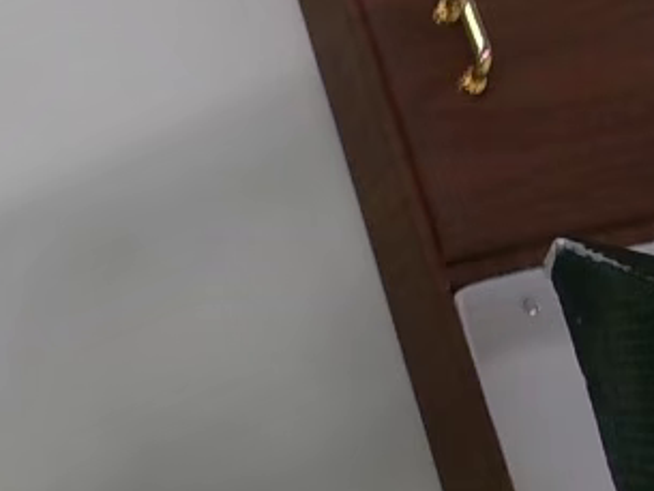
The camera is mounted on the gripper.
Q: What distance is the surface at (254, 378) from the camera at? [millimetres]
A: Around 157 millimetres.
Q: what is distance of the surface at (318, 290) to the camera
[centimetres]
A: Around 16.8 centimetres.
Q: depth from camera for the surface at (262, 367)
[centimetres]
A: Around 15.9 centimetres.
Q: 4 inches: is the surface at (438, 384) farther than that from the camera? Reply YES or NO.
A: YES.
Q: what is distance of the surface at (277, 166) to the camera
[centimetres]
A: Around 17.3 centimetres.
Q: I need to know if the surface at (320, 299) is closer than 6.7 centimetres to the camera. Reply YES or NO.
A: NO.
